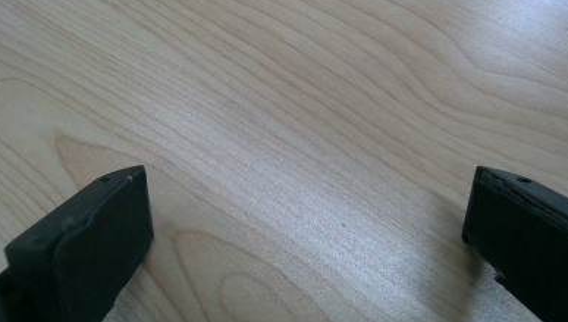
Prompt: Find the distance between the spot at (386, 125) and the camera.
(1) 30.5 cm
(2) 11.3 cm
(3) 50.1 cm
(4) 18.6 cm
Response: (2)

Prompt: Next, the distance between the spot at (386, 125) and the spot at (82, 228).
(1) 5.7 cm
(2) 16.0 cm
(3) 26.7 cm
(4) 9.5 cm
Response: (4)

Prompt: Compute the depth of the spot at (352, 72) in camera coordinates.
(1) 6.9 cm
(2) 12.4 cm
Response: (2)

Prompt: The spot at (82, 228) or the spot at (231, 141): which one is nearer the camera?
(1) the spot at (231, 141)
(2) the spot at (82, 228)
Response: (2)

